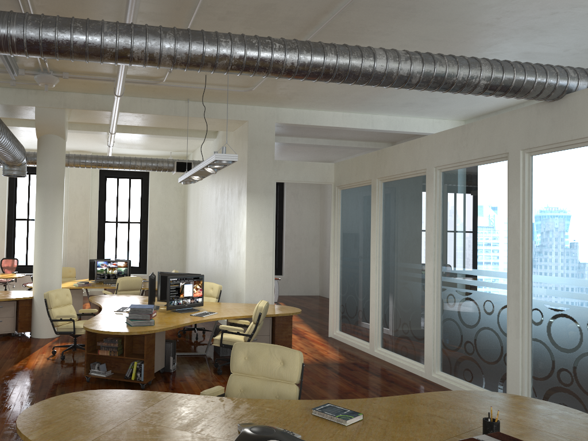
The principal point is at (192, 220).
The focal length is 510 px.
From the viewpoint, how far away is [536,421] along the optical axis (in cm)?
336

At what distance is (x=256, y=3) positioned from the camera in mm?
5492

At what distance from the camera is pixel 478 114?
10.0 m

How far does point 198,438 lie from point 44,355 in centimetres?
559

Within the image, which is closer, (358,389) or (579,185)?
(579,185)

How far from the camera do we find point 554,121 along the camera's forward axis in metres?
5.21

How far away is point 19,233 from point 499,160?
19.2 meters

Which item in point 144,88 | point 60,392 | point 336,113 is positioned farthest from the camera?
point 336,113

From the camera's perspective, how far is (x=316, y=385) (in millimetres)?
6667

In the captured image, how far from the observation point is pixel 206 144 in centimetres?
1346

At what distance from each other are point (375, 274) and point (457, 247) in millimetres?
1911

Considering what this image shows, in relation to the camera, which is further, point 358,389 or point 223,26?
point 358,389

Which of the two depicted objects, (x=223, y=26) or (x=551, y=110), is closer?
(x=551, y=110)

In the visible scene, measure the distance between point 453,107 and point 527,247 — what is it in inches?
191

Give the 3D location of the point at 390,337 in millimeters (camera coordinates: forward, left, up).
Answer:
(8106, -3159, -1869)

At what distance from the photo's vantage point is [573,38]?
6.25 meters

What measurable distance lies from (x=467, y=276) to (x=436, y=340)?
106 cm

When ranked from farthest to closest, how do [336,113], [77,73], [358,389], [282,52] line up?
1. [336,113]
2. [77,73]
3. [358,389]
4. [282,52]

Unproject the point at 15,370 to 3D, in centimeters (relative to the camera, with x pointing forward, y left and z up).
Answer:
(702, 243, -207)

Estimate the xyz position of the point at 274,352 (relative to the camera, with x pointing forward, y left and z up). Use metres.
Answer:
(4.19, -0.68, -1.09)

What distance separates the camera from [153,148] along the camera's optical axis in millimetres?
14833

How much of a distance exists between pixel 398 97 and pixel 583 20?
11.0 ft

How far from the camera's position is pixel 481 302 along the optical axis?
623 centimetres
